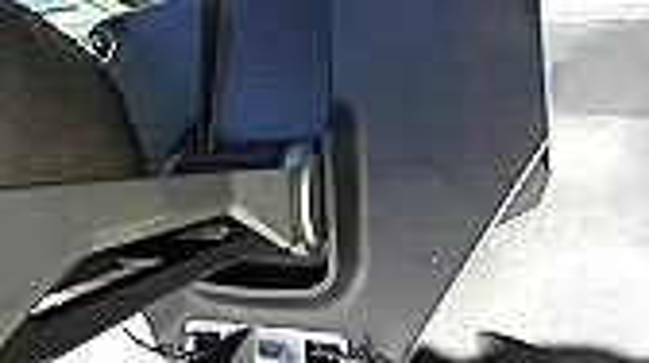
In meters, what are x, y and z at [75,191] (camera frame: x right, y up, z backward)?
(-0.112, -0.004, -0.158)

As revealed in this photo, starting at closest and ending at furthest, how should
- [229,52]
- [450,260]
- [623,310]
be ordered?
[450,260]
[229,52]
[623,310]

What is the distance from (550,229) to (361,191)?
43.2 cm

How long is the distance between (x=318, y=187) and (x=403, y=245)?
0.12 m

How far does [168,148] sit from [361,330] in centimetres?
35.1

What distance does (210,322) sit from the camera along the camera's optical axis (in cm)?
46.3

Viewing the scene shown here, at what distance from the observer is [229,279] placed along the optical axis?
425mm

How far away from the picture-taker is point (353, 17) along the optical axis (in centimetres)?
40.1

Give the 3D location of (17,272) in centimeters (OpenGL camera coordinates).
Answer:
(-11.6, -3.5, -13.2)

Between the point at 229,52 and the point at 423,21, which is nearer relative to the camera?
the point at 423,21

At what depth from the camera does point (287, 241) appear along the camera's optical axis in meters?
0.32

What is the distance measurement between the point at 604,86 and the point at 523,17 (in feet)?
1.09

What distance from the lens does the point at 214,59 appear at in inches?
18.61

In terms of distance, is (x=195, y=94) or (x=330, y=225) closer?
(x=330, y=225)

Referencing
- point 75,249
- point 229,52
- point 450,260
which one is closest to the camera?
point 75,249

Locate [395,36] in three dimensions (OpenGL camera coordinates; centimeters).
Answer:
(8.1, 16.3, -39.1)

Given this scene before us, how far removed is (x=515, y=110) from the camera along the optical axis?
362 millimetres

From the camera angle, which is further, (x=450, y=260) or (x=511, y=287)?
(x=511, y=287)

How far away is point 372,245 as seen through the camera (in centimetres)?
38.9

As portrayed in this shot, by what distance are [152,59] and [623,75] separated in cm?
73.1

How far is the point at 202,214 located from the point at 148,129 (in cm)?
33.4

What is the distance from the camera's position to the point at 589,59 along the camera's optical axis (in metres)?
0.58

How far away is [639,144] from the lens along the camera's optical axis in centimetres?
56.8
